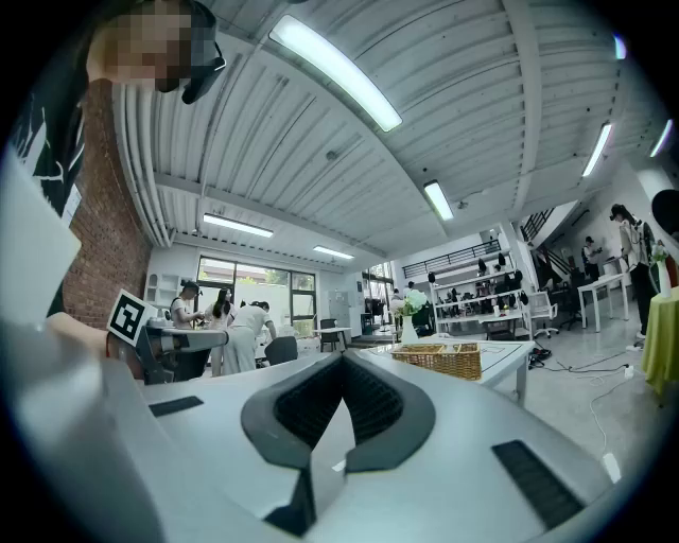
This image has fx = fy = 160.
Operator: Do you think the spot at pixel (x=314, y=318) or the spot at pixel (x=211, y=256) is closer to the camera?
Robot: the spot at pixel (x=211, y=256)
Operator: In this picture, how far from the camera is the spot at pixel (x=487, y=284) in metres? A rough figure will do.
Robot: 2.8 m
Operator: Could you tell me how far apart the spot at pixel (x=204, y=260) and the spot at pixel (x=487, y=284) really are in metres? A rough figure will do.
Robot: 6.8 m
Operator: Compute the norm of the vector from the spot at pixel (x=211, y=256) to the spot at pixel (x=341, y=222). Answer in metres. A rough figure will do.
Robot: 3.4 m
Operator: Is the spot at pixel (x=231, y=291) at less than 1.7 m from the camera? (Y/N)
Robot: N
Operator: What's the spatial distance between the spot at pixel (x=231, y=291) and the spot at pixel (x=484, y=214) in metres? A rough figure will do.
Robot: 6.6 m
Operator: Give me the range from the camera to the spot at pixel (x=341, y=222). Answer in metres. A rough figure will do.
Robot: 3.2 m
